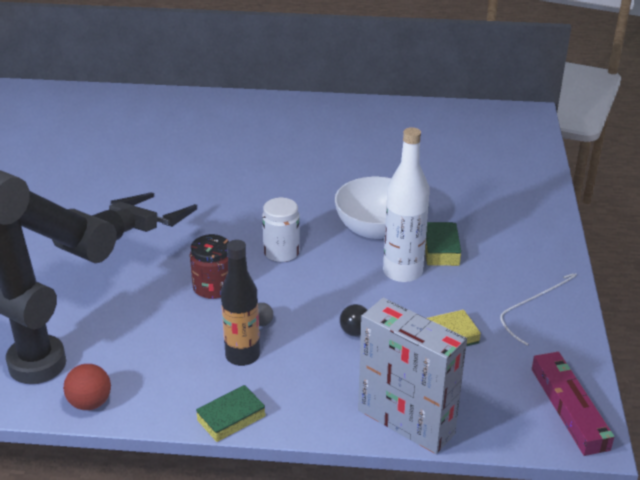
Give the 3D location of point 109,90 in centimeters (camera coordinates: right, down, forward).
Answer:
(-53.2, -37.8, 245.1)

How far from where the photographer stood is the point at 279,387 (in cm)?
159.7

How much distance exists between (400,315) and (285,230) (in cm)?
44.7

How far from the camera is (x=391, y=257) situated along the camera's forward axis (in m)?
1.804

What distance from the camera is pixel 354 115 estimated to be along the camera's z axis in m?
2.349

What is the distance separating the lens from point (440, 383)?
4.581ft

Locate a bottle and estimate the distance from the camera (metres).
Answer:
(240, 309), 1.565 metres

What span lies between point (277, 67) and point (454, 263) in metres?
0.819

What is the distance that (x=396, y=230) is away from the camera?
5.782 ft

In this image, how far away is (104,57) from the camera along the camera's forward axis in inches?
96.26

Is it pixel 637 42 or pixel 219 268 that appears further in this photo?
pixel 637 42

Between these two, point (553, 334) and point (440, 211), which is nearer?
point (553, 334)

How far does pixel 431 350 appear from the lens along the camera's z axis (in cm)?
137.6

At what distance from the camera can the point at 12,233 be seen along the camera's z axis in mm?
1445

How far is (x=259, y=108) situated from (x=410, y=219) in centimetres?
76.3

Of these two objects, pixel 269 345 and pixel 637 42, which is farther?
pixel 637 42

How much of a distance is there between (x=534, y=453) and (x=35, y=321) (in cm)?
80.4

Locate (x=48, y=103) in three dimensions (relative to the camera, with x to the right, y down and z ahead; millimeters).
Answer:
(-670, -337, 2394)
